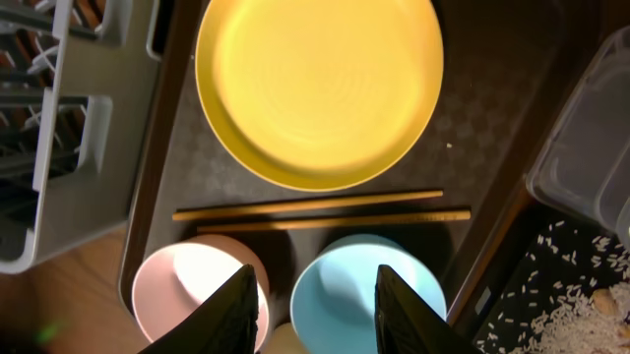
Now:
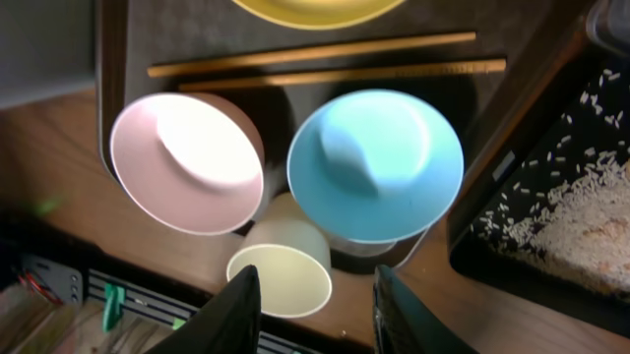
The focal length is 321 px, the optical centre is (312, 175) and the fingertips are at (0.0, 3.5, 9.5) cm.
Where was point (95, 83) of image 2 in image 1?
[127, 225]
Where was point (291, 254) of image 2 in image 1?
out of view
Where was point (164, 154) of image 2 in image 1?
[177, 286]
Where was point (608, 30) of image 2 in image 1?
[542, 191]
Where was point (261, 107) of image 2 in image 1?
[267, 246]
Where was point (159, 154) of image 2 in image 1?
[173, 286]
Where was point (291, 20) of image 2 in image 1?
[295, 184]
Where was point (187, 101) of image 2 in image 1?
[204, 249]
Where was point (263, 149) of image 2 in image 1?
[268, 284]
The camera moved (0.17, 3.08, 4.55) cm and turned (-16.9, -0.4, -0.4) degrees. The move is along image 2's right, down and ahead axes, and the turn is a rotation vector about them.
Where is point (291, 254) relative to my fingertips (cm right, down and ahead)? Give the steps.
Same point in image 1: out of view, so can't triangulate
Depth: about 27.2 cm
Right of the camera = (x - centre x) * depth / focal length = (291 - 312) * 27.2 / 321 = -1.8 cm
Down from the camera = (y - centre y) * depth / focal length = (254 - 175) * 27.2 / 321 = 6.7 cm
Offset = (right, down, depth) - fingertips = (-1.8, 6.7, 27.2) - (0.0, 3.5, 9.5) = (-1.8, 3.2, 17.7) cm
Would closing now pinch that exact spot? no
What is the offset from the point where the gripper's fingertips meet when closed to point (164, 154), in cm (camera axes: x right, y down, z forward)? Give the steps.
Same point in image 1: (177, 286)
Lens distortion: small
With the camera's turn undone = (177, 286) rotated by (16.9, 0.4, 0.4) degrees = (186, 186)
Shift in y = 186 - 154 = 32 px
Pixels from centre = 186 - 175 = 11 px
Depth = (focal length * move down - pixels from centre * move ahead) / shift = (321 * 3.08 - 11 * 4.55) / 32 = (988.68 - 50.05) / 32 = 938.63 / 32 = 29.3 cm
Right of the camera = (x - centre x) * depth / focal length = (164 - 312) * 29.3 / 321 = -13.5 cm
Down from the camera = (y - centre y) * depth / focal length = (154 - 175) * 29.3 / 321 = -1.9 cm
Offset = (right, down, depth) - fingertips = (-13.5, -1.9, 29.3) - (0.0, 3.5, 9.5) = (-13.5, -5.4, 19.8) cm
Would closing now pinch that exact spot? no
